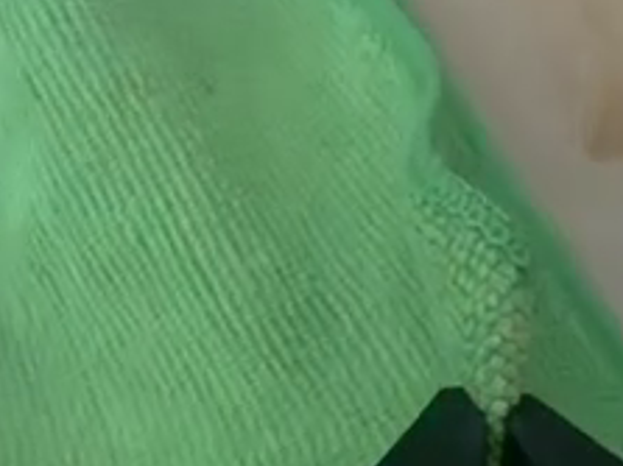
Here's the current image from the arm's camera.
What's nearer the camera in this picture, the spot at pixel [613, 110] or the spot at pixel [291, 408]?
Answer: spot at pixel [291, 408]
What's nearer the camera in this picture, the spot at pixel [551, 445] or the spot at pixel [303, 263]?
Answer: spot at pixel [551, 445]
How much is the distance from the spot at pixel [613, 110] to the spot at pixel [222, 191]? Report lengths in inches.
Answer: 2.9
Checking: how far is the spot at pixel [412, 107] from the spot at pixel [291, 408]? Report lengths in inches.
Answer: 2.3
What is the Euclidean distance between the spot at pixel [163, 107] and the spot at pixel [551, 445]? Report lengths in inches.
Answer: 3.9
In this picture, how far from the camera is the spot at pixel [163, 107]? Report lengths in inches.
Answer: 6.3
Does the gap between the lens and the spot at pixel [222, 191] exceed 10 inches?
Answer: No.
